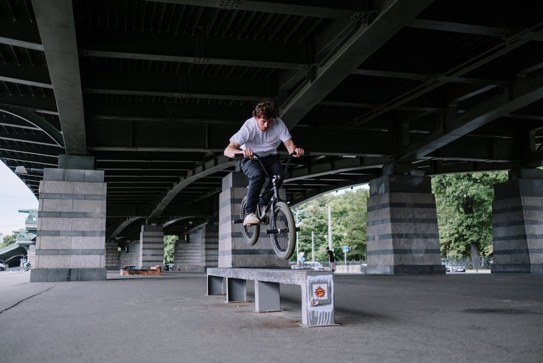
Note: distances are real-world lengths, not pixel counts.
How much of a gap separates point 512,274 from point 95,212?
59.9 ft

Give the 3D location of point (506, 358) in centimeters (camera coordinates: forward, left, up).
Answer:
(406, -189, -142)

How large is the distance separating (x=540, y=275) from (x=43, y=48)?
19080 mm

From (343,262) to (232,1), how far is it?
210 ft

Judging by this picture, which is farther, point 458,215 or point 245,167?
point 458,215

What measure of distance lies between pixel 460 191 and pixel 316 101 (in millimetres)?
36408

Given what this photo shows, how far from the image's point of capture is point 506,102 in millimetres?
16594

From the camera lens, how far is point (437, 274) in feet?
76.3

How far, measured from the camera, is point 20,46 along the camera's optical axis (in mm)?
12398

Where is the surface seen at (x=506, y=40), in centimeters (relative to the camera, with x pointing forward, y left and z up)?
(1299, -606, 363)

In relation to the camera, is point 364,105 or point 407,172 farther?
point 407,172

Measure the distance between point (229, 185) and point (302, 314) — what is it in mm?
17839

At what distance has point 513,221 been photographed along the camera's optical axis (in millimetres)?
24609

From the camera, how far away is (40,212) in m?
21.2

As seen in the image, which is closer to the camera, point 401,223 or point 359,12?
point 359,12

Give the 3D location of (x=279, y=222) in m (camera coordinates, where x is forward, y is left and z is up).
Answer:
(8.42, -0.13, -0.67)

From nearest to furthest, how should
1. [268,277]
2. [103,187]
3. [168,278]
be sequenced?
[268,277] < [103,187] < [168,278]

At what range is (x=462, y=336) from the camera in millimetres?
5129

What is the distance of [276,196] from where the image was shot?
28.1 ft

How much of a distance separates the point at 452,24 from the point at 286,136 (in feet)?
20.1

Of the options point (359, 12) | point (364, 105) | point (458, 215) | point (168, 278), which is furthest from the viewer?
point (458, 215)

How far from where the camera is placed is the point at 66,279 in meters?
21.1

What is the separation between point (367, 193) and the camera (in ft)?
239
